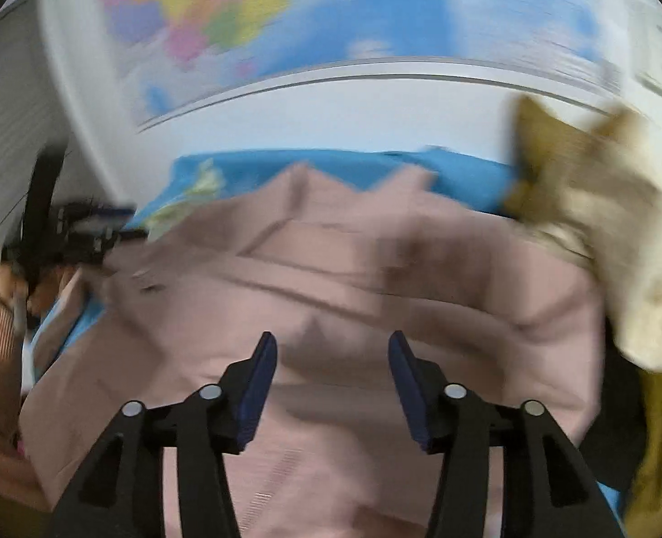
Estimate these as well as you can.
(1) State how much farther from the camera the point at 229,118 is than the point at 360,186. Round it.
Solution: 0.05 m.
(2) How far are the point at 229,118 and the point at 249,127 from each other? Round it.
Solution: 0.04 m.
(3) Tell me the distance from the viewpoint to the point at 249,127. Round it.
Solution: 0.34 m.
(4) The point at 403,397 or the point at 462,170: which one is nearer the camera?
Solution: The point at 403,397.
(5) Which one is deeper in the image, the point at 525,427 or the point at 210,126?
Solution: The point at 210,126.
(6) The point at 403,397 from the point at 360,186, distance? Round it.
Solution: 0.24 m.
